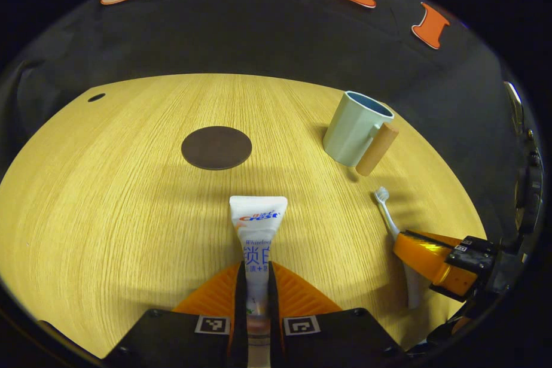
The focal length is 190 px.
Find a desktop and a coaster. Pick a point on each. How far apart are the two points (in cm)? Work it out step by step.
Desktop: pixel (112, 204), depth ≈ 16.5 cm
Coaster: pixel (216, 148), depth ≈ 23.5 cm
Difference in the image plane ≈ 13.1 cm
Depth difference = 23.5 − 16.5 = 7.0 cm
Total distance = √(difference in the image plane² + depth difference²) = √(13.1² + 7.0²) = 14.9 cm
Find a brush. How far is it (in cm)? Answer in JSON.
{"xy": [390, 219], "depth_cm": 19.4}
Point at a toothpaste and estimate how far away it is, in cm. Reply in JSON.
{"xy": [256, 234], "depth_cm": 14.0}
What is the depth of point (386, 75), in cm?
45.2
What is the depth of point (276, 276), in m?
0.115
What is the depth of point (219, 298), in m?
0.086
